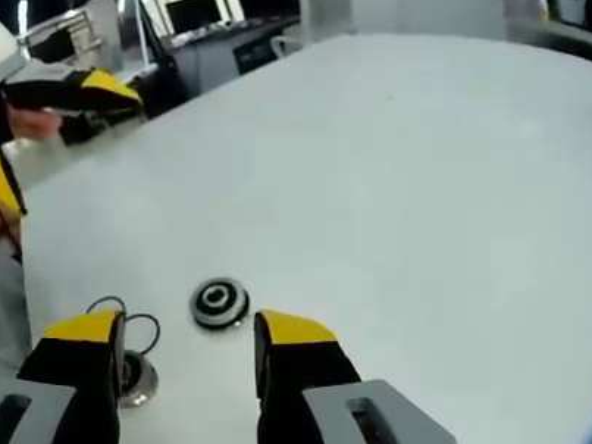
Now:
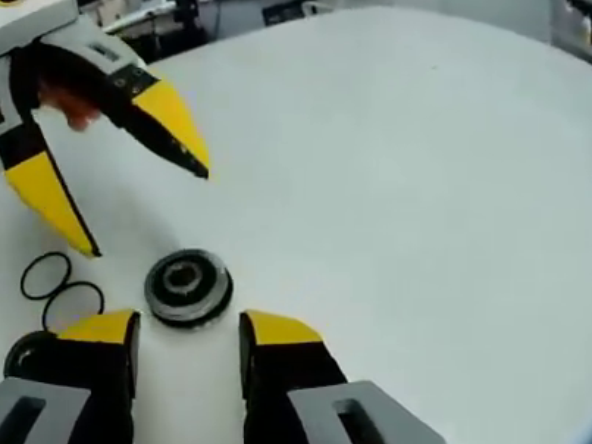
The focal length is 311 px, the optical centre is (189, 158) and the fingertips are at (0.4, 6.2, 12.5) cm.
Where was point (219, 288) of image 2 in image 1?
[242, 299]
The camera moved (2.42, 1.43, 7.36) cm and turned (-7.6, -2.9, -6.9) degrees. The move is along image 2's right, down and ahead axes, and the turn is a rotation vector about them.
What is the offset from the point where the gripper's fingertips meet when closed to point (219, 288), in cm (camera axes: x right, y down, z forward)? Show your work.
In image 1: (242, 299)
Lens distortion: too large to triangulate
Estimated depth ≈ 13.3 cm
Right of the camera ≈ 1.4 cm
Down from the camera ≈ 6.0 cm
From the fingertips = (right, down, depth) - fingertips = (1.4, 6.0, 13.3) - (0.4, 6.2, 12.5) = (1.0, -0.2, 0.8) cm
Is that point where the fingertips would close? maybe
